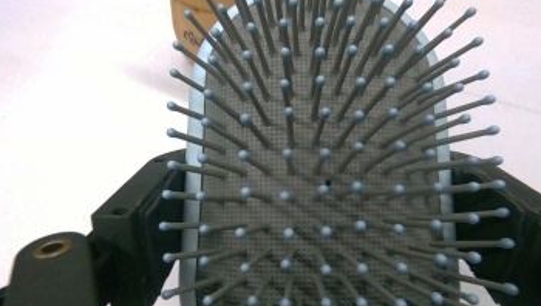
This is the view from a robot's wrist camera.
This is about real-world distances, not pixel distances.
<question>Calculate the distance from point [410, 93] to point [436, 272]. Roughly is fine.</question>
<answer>4cm.</answer>
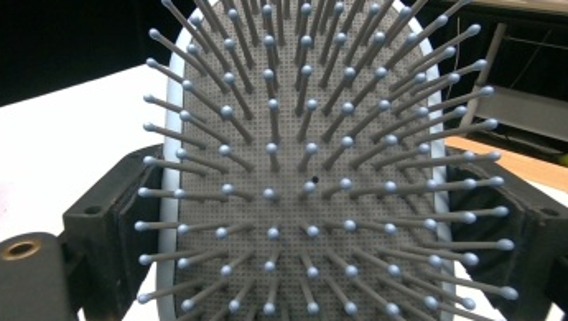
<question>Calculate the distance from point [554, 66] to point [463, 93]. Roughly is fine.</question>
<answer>31cm.</answer>
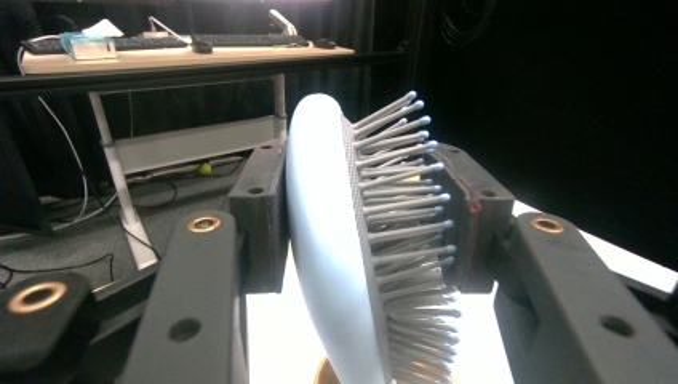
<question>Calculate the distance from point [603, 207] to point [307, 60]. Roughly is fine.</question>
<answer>101cm.</answer>
